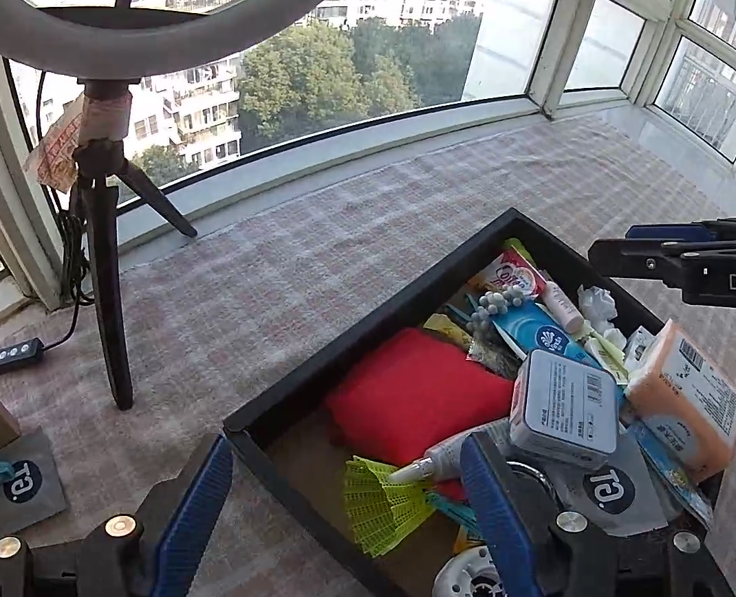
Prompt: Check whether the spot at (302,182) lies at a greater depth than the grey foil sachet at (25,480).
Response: yes

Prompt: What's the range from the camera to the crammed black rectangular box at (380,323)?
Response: The camera is 29.3 cm from the crammed black rectangular box at (380,323).

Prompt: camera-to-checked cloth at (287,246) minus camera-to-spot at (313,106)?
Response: Around -6.9 cm, I think.

